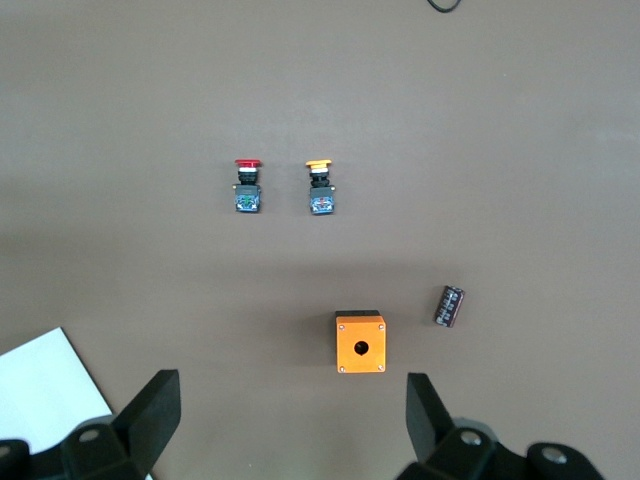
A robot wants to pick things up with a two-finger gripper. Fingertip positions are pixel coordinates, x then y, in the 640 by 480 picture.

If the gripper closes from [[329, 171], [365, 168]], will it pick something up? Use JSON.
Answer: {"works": false, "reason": "finger_hits_object"}

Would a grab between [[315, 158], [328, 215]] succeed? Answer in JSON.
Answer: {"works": true}

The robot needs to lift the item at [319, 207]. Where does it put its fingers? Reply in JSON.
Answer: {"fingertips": [[304, 189], [339, 186]]}

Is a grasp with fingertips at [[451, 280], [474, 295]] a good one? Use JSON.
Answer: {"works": false, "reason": "slips"}

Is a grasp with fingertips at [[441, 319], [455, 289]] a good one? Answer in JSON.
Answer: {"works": false, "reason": "too_narrow"}

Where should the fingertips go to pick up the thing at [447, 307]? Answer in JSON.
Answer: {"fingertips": [[438, 329], [457, 278]]}

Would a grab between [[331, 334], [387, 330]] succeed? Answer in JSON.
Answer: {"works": true}

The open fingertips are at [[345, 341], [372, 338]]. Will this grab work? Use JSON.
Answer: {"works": false, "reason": "too_narrow"}

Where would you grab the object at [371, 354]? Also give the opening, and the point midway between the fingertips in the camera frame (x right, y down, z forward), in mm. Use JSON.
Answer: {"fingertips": [[330, 340], [387, 339]], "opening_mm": 90, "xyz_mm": [57, 154, 605]}

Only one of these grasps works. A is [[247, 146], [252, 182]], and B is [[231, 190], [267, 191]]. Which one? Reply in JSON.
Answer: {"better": "B", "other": "finger_hits_object"}

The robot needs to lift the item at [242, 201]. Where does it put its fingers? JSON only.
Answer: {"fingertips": [[230, 186], [267, 186]]}

